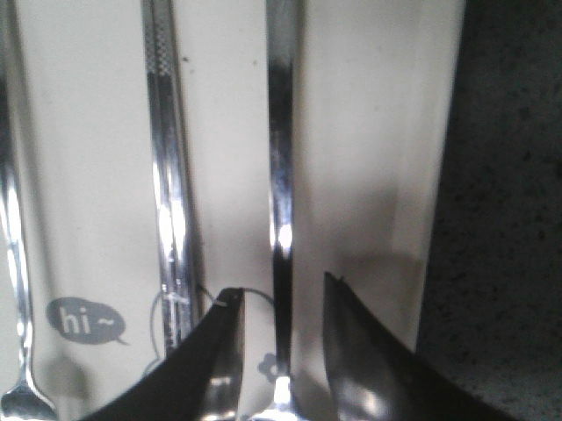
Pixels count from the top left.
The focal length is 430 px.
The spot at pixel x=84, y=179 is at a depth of 147mm.
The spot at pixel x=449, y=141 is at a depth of 121mm.
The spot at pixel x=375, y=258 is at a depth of 131mm.
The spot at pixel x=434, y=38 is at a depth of 113mm.
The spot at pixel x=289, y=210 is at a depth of 132mm.
